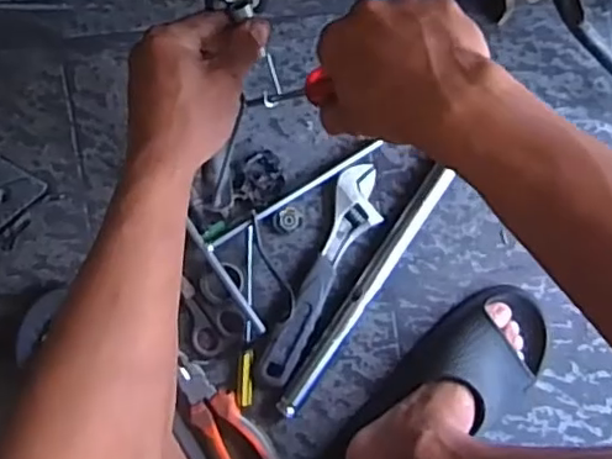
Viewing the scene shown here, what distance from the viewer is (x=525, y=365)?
72.2 centimetres

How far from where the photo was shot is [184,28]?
0.461 m

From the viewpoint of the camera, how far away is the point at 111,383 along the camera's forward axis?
374 mm

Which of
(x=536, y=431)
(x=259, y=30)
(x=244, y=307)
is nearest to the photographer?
(x=259, y=30)

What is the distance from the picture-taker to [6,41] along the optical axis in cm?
67.6

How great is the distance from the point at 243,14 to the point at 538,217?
25.5cm

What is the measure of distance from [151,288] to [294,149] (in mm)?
348

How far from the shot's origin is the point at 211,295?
702 mm

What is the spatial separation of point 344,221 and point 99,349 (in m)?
0.378

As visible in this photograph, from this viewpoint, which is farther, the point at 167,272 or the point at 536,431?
the point at 536,431

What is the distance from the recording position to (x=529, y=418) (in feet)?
2.491

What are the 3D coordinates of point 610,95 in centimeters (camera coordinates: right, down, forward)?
(33.9, -14.9, 77.4)

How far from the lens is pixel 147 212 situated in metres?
0.419

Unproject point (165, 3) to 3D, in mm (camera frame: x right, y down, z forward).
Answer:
(-141, -227, 702)

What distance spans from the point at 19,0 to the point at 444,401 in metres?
0.492

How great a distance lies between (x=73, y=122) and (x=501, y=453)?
0.503 m

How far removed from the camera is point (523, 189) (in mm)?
337

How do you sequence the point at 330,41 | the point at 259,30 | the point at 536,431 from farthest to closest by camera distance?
the point at 536,431 → the point at 259,30 → the point at 330,41

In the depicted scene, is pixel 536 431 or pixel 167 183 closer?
pixel 167 183

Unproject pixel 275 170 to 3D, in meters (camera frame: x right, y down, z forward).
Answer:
(-0.031, -0.060, 0.715)

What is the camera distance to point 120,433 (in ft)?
1.211

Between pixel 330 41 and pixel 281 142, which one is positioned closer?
pixel 330 41

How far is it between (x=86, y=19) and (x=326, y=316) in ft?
1.243
